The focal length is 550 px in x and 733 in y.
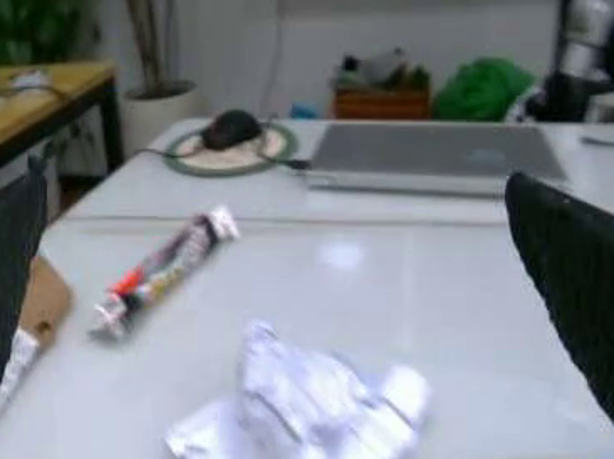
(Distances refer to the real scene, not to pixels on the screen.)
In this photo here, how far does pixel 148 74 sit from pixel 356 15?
0.990m

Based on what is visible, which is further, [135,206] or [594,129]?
[594,129]

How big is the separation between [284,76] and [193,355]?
2.245 meters

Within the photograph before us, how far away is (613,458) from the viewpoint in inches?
15.00

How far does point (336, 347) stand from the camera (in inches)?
18.43

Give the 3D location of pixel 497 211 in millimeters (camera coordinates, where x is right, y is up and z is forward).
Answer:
(210, 17, 651)

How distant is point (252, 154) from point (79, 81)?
93.9 cm

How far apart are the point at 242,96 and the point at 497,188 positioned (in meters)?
2.127

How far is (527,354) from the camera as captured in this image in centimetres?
46.0

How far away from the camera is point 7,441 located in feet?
1.249

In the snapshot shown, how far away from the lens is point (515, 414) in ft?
1.342

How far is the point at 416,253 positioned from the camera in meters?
0.585

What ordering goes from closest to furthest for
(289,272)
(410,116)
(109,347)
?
(109,347) < (289,272) < (410,116)

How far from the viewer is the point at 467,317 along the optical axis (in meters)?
0.501

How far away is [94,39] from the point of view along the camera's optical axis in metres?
2.773

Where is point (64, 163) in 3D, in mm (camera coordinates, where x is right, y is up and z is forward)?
(-1401, 286, 2958)

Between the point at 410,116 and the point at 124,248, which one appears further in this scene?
the point at 410,116

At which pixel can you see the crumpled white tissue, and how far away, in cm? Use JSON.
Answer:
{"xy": [296, 429], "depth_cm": 33.1}
